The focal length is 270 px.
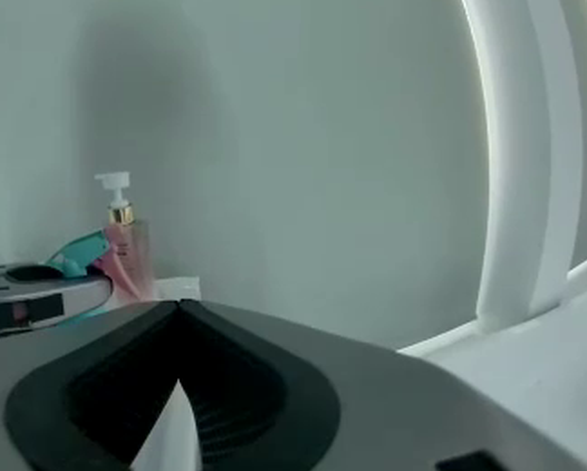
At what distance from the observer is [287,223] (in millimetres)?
620

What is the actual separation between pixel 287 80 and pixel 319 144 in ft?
0.496

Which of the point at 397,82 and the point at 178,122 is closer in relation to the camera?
the point at 178,122

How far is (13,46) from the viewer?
1.000 feet

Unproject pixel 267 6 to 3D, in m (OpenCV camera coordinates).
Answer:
(-0.017, -0.475, 0.464)

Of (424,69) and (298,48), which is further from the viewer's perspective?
(424,69)

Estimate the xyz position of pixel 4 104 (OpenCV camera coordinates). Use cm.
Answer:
(-65.6, -28.4, 34.6)

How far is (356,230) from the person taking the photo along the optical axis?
0.670 metres

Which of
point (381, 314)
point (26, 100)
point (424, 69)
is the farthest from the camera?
point (381, 314)

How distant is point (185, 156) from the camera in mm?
516

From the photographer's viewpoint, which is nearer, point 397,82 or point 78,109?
point 78,109

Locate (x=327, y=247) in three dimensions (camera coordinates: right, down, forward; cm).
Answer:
(7.6, 2.7, 66.3)

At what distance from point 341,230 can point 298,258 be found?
0.115 metres

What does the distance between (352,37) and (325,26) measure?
0.067 m

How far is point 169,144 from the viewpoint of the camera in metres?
0.498

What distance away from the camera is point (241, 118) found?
20.64 inches

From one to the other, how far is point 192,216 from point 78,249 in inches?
14.57

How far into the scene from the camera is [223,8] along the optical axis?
0.439 metres

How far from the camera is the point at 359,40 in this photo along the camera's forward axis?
1.783 feet

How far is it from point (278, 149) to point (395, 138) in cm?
28.1

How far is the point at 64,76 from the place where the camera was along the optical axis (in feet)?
1.244

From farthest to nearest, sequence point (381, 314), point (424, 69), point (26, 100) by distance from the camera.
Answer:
point (381, 314)
point (424, 69)
point (26, 100)

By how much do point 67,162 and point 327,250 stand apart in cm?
62.7
